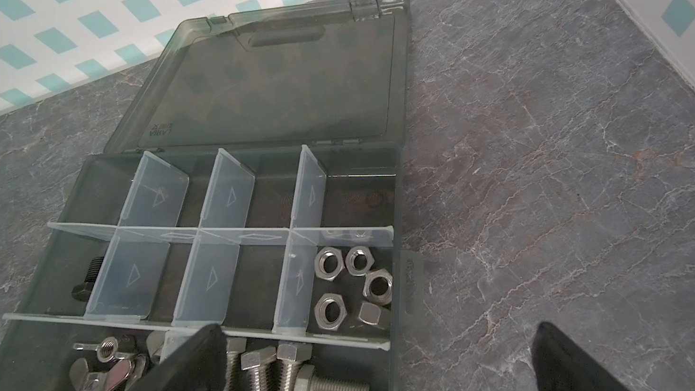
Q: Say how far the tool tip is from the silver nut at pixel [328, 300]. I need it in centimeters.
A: I'd put it at 16.3 cm.
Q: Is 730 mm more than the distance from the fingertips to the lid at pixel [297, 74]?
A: Yes.
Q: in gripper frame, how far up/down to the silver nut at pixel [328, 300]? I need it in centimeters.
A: It's 11.0 cm down.
